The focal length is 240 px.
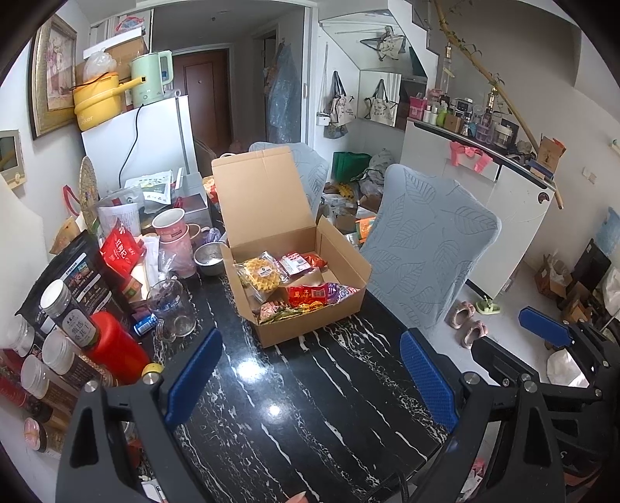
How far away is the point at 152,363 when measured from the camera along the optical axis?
0.356 meters

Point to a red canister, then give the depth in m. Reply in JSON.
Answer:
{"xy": [116, 348], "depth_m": 0.292}

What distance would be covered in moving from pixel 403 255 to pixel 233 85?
3.604m

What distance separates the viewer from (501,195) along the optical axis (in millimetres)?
1075

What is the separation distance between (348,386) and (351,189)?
210.6cm

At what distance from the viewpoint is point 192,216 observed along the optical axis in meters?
0.644

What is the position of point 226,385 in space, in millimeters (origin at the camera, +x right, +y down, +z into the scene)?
(-155, 232, 386)

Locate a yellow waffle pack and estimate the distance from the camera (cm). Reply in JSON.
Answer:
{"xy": [260, 273], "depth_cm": 50.2}

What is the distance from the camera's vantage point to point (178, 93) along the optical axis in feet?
2.493

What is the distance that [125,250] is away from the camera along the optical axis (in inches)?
18.64

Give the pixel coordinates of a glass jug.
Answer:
(173, 306)

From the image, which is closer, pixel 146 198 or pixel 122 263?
pixel 122 263

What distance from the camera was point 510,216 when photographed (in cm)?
107.1

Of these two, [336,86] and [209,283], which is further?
[336,86]

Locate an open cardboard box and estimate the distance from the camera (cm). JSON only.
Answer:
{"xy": [298, 321], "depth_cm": 42.8}

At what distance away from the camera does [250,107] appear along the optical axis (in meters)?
2.668

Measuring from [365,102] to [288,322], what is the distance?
2406mm

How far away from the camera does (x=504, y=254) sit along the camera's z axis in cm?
119.8

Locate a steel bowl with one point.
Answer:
[209,259]

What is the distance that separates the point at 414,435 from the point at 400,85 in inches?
119.27

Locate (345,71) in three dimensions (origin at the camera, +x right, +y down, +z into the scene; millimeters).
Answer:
(329, -1743, 1636)

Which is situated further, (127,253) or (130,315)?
(127,253)

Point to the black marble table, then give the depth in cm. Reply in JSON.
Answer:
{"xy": [310, 426], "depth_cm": 33.8}
